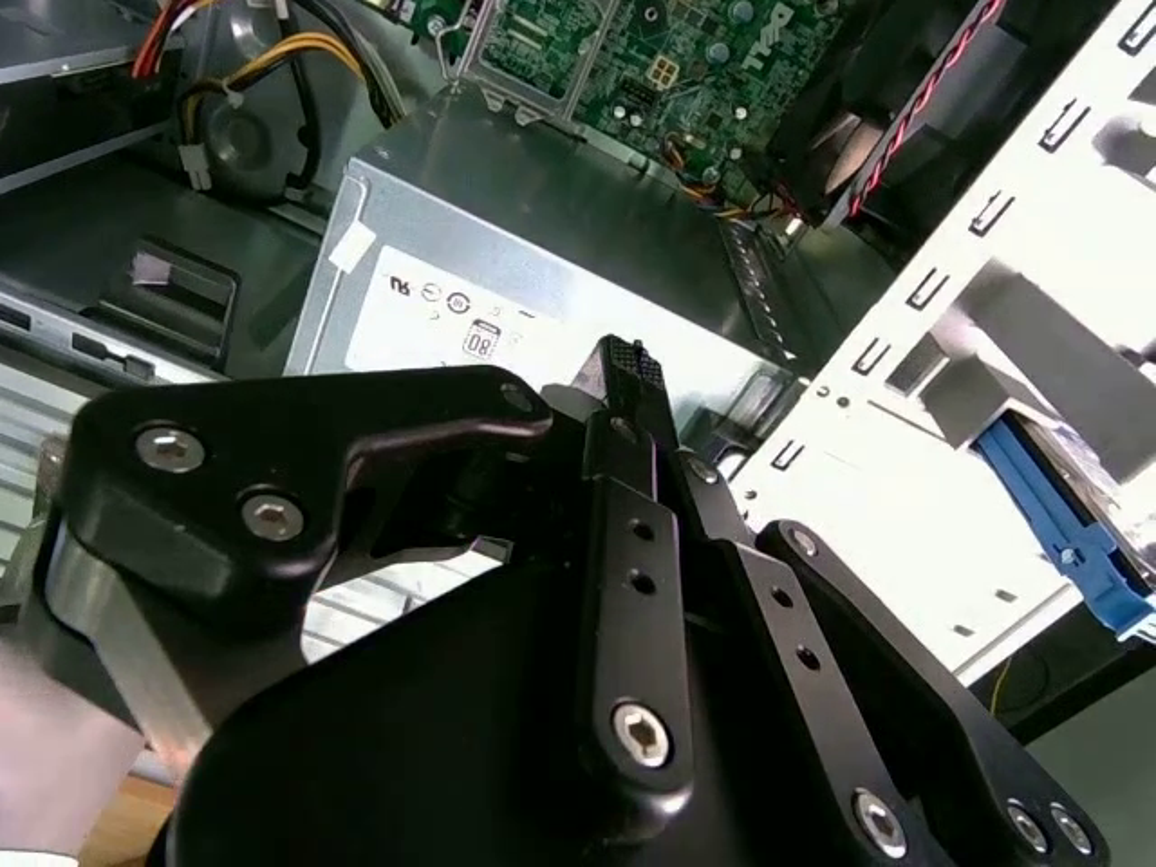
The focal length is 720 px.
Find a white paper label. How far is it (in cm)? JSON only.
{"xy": [423, 316], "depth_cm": 21.0}
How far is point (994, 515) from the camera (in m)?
0.44
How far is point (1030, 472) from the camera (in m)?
0.32
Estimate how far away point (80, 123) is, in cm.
25.8
